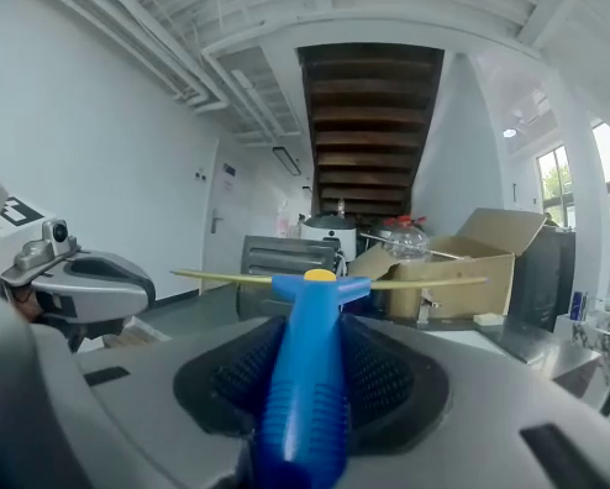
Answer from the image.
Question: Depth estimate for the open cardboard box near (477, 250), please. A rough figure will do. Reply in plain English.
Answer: From the viewpoint of this photo, the open cardboard box near (477, 250) is 32 in away.

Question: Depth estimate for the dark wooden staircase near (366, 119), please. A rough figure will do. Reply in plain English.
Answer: From the viewpoint of this photo, the dark wooden staircase near (366, 119) is 61 in away.

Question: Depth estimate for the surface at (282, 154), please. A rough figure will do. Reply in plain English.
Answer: From the viewpoint of this photo, the surface at (282, 154) is 117 in away.

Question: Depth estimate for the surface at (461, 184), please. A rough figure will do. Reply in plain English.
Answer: From the viewpoint of this photo, the surface at (461, 184) is 46 in away.

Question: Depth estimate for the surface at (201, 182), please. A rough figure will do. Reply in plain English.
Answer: From the viewpoint of this photo, the surface at (201, 182) is 81 in away.

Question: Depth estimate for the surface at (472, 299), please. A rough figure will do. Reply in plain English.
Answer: From the viewpoint of this photo, the surface at (472, 299) is 24 in away.

